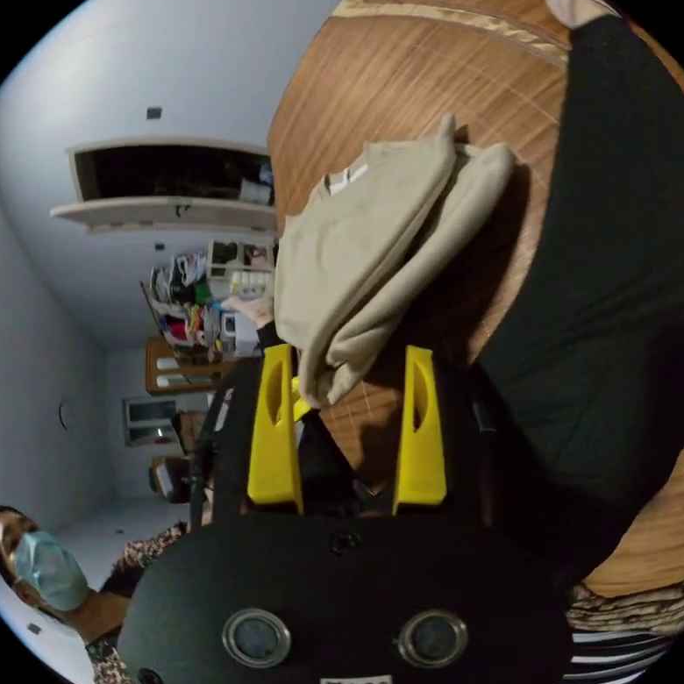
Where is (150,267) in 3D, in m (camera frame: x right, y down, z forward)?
(-2.701, -1.089, 2.788)

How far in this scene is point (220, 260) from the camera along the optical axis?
2806 millimetres

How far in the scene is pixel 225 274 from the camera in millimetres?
2879

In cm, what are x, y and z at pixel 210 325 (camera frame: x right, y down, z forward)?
(-165.6, -22.1, 286.4)

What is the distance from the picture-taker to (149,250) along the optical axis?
2.540 meters

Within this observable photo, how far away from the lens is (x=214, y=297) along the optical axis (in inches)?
116.79

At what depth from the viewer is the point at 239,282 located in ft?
9.240

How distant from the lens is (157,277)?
2710 millimetres

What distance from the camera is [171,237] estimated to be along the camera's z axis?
2.501 metres

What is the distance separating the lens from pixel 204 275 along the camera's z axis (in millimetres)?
2817

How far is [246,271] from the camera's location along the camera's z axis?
114.60 inches
